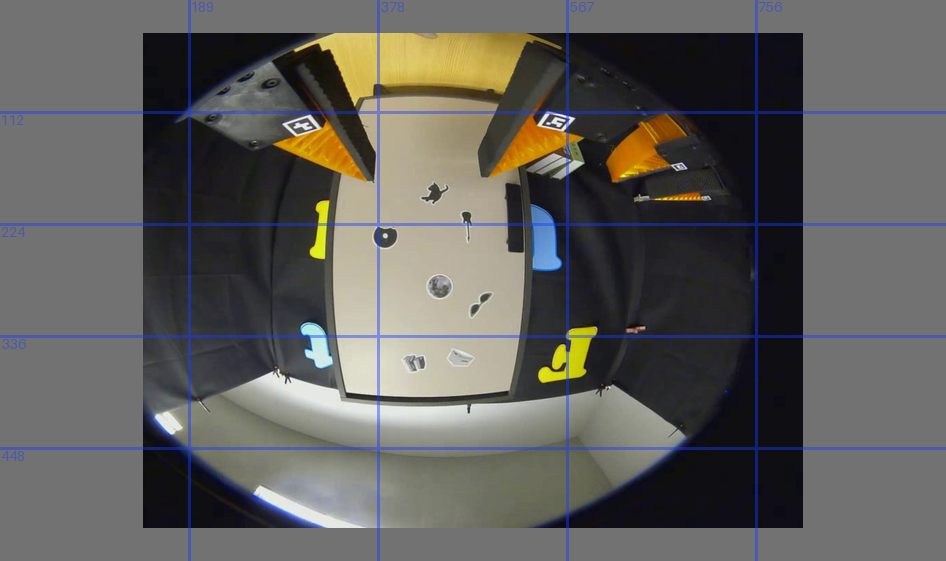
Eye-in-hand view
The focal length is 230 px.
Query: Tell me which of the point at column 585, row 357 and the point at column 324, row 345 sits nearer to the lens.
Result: The point at column 324, row 345
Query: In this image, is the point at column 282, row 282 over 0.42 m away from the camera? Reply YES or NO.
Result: YES
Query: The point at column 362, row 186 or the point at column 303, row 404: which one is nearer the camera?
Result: The point at column 362, row 186
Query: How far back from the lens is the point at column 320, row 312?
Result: Approx. 0.738 m
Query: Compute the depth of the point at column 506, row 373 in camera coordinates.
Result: Approx. 0.422 m
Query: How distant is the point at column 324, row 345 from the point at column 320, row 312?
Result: Approx. 0.168 m
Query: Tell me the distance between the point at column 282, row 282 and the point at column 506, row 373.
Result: Approx. 0.940 m
